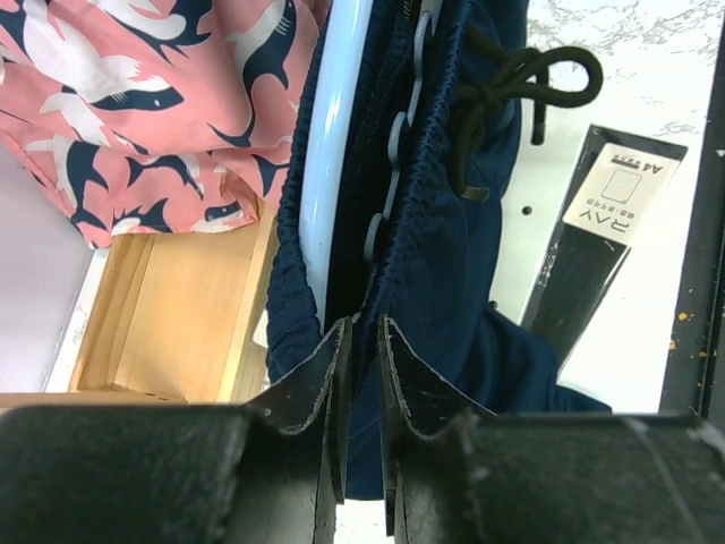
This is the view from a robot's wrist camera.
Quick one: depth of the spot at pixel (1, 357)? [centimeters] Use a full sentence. The camera is separated from the spot at pixel (1, 357) by 56.3 cm.
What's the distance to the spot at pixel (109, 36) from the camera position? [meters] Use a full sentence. From the viewpoint of this photo, the spot at pixel (109, 36) is 0.277 m away.
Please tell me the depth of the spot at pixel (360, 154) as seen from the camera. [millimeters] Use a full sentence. The spot at pixel (360, 154) has a depth from the camera of 156 mm.
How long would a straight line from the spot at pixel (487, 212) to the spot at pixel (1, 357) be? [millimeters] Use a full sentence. The actual distance between the spot at pixel (487, 212) and the spot at pixel (1, 357) is close to 625 mm.
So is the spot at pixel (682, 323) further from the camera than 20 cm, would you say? yep
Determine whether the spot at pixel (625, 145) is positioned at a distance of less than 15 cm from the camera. nope
